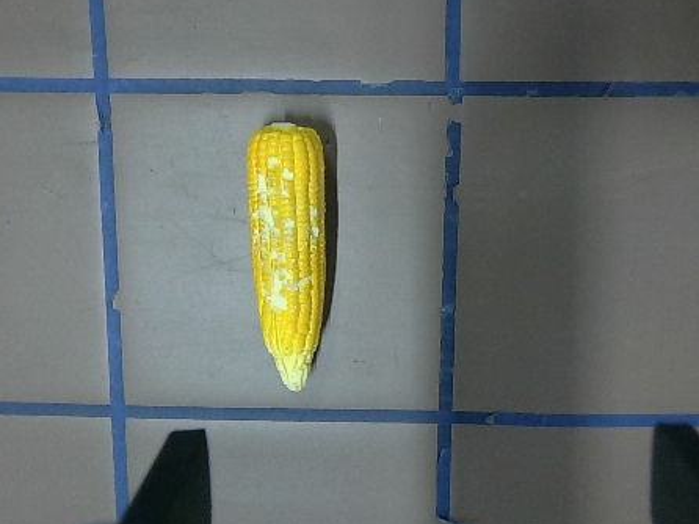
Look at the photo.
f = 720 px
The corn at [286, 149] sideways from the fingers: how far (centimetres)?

left by 6.5

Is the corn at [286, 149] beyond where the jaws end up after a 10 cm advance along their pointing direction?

yes

